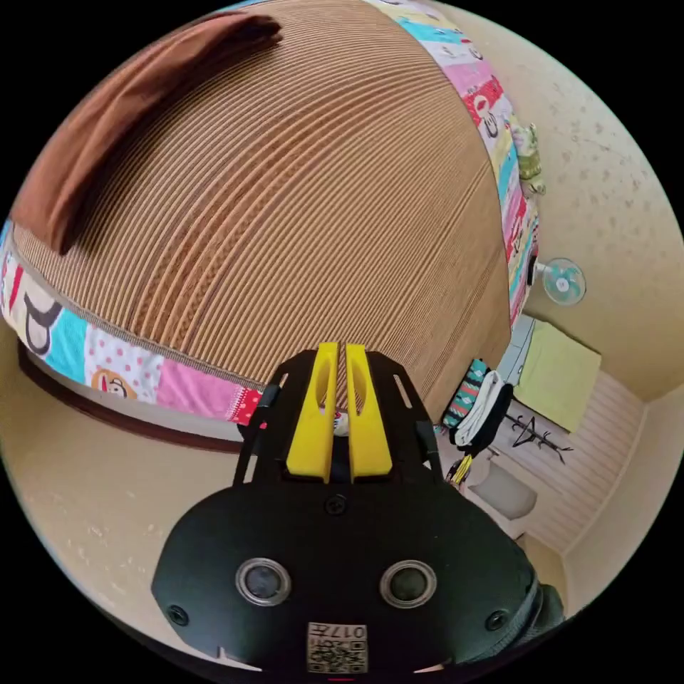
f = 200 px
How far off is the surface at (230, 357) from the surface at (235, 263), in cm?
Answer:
11.9 cm
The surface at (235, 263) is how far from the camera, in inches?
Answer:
7.9 in
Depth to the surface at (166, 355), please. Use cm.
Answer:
18.8 cm
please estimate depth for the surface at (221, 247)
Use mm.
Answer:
182 mm
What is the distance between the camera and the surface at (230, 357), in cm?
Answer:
24.2 cm
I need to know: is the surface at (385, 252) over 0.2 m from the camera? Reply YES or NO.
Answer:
YES
